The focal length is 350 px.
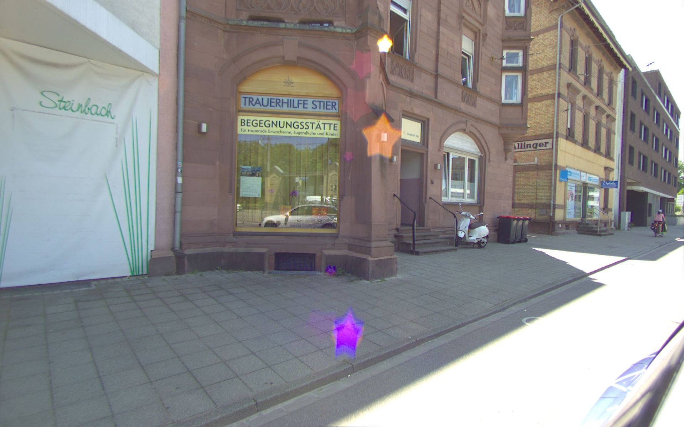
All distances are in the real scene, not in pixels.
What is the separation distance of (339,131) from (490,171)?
886cm

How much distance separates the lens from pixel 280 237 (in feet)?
22.9

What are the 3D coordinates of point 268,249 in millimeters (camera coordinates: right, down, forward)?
(-1322, 743, 6759)

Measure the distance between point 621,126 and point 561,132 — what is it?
15.2 metres

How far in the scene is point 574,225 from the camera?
20.9 metres

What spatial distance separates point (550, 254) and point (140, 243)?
439 inches

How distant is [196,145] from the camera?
254 inches

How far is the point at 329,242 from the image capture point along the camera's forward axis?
6988 mm

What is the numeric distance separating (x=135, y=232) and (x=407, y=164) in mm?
8373

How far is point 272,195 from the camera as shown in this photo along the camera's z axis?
7.59m

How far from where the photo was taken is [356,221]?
6.95 metres

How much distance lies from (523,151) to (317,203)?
687 inches

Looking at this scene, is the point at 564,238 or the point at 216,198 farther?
the point at 564,238

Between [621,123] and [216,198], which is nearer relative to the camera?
[216,198]

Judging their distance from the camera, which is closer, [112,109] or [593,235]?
[112,109]

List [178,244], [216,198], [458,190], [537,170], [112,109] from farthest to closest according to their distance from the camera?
[537,170], [458,190], [216,198], [178,244], [112,109]

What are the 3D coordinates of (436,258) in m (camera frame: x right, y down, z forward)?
(2.52, 1.19, 8.96)

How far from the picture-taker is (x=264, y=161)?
7555mm

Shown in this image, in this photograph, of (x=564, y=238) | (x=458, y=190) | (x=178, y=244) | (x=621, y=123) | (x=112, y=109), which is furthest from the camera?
(x=621, y=123)

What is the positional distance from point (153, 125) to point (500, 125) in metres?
12.8

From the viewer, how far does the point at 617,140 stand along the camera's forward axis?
91.3 feet

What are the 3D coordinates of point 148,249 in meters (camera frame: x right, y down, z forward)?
(-3.20, 0.66, 5.99)

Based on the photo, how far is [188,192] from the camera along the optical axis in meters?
6.41
